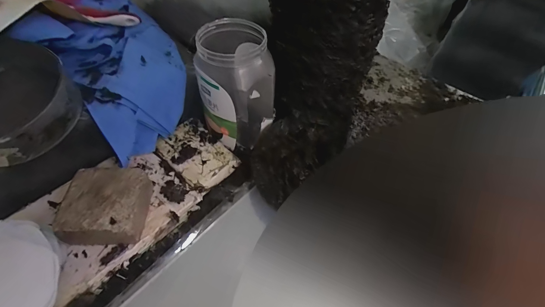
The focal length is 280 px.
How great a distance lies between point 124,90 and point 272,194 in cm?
28.8

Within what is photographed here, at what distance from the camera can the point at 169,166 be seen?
19.61 inches

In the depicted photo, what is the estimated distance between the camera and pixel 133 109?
467 mm

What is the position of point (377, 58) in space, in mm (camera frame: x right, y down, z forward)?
(312, -282, 843)

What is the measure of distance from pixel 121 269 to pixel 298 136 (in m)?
0.318

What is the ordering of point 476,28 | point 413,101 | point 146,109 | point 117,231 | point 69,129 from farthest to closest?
1. point 476,28
2. point 413,101
3. point 146,109
4. point 69,129
5. point 117,231

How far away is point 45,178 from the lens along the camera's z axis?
458 millimetres

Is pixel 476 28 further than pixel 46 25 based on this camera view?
Yes

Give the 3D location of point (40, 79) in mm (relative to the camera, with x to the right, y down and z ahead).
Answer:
(-392, -125, 482)

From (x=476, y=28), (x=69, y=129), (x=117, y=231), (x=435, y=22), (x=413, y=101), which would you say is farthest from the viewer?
(x=435, y=22)

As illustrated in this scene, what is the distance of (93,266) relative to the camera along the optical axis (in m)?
0.386

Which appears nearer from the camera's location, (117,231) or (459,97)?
(117,231)

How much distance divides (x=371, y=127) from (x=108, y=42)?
449 mm

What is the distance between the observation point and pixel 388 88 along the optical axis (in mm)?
746

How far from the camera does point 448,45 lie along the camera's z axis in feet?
5.455

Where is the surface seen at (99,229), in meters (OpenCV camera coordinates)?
(-0.225, 0.099, 0.370)

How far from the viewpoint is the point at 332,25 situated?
43.7 cm

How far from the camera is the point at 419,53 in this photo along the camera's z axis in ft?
5.960

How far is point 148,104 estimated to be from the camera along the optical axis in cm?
48.0

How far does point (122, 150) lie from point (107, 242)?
0.143 m

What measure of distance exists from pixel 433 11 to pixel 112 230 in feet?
8.121

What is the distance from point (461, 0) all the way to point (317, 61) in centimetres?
207.3

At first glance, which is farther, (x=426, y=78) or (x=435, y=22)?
(x=435, y=22)
